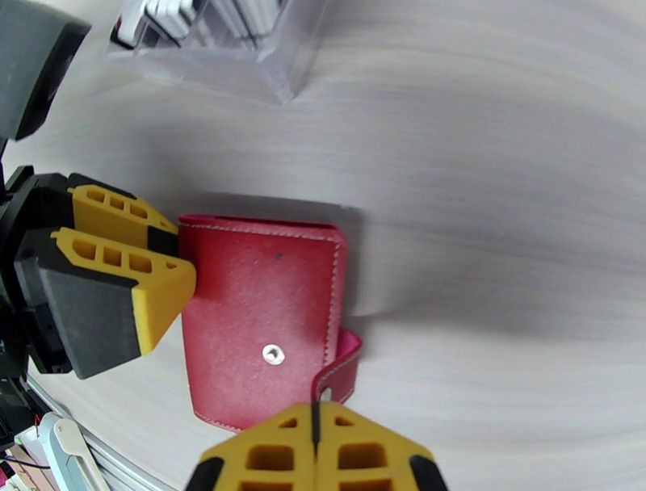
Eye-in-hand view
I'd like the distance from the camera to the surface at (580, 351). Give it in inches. 4.3 inches.
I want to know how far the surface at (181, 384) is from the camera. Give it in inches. 6.9 inches.
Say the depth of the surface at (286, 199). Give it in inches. 5.4 inches.
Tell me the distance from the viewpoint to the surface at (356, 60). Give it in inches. 4.7 inches.
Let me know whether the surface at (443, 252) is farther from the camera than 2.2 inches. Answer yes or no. Yes.
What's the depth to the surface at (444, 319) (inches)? 5.0 inches.
